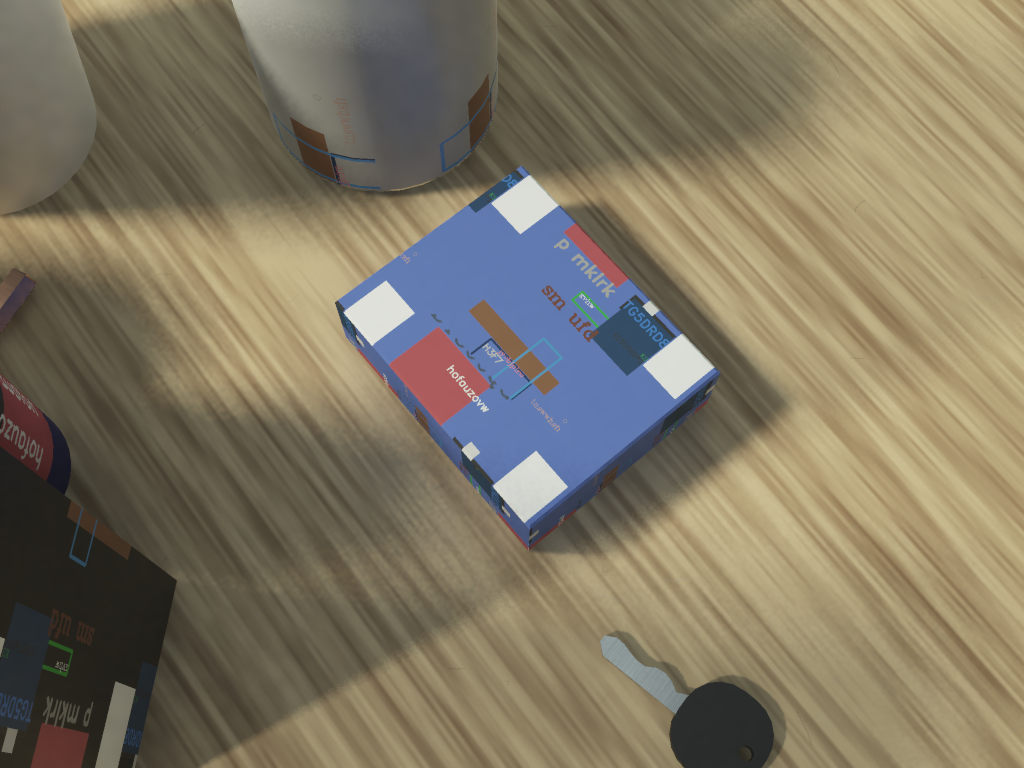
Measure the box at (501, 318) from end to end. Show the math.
Actual size ≈ 8.8 cm
Edges: (429, 233), (628, 467)
Size in pixels = √((628 − 429)² + (467 − 233)²) = 307 px
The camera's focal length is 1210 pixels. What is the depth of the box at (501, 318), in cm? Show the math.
Depth = focal length × actual size / size in pixels = 1210 × 8.8 / 307 = 34.7 cm
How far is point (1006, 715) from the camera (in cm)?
32.8
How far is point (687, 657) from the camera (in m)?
0.33
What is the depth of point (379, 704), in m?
0.33
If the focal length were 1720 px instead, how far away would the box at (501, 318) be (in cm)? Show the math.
Depth = focal length × actual size / size in pixels = 1720 × 8.8 / 307 = 49.3 cm
